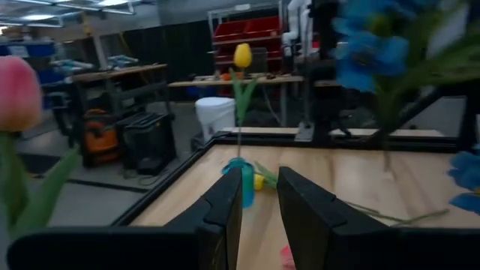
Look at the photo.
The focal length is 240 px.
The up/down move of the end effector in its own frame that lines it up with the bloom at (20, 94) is 3.0 cm up.
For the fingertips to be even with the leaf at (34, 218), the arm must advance 2.0 cm.
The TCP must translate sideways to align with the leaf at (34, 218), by 13.3 cm to the left.
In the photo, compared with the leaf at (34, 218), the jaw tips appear higher.
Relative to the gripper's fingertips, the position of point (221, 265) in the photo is lower.
